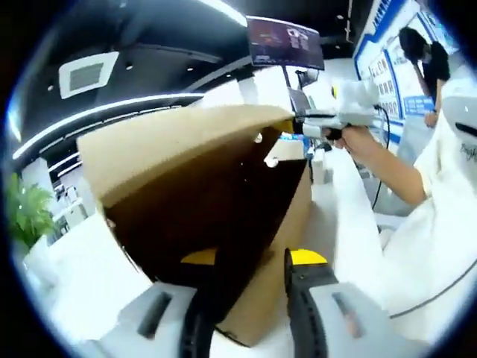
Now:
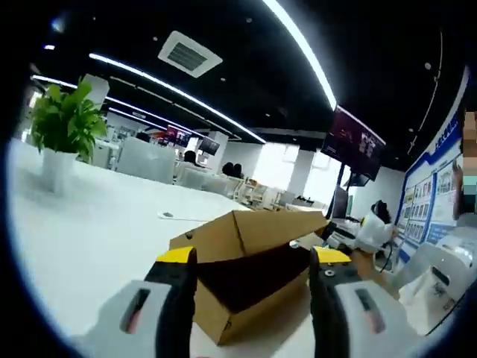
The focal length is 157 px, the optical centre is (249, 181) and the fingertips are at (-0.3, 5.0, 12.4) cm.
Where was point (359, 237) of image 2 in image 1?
[341, 111]
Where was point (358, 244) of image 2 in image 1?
[344, 119]
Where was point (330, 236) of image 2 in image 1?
[304, 125]
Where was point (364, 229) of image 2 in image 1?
[344, 95]
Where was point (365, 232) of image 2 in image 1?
[344, 99]
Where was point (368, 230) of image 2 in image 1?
[347, 96]
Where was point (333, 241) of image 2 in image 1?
[311, 129]
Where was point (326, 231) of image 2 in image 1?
[296, 123]
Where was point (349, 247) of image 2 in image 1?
[336, 127]
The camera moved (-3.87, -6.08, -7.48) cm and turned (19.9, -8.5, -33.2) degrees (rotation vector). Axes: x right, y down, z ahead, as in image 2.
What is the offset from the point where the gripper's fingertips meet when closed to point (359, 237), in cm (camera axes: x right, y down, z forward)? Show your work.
Match in image 1: (341, 111)
Lens distortion: too large to triangulate
Estimated depth: about 24.7 cm
Right of the camera: about 22.4 cm
Down from the camera: about 11.5 cm
Offset = (right, down, depth) - fingertips = (22.4, 11.5, 24.7) - (-0.3, 5.0, 12.4) = (22.7, 6.5, 12.3) cm
Between the fingers? no
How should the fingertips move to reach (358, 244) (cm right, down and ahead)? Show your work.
Match in image 1: (344, 119)
Lens distortion: too large to triangulate
Estimated depth: about 24.7 cm
Right of the camera: about 22.3 cm
Down from the camera: about 13.0 cm
Offset = (right, down, depth) - fingertips = (22.3, 13.0, 24.7) - (-0.3, 5.0, 12.4) = (22.6, 8.0, 12.3) cm
Between the fingers? no
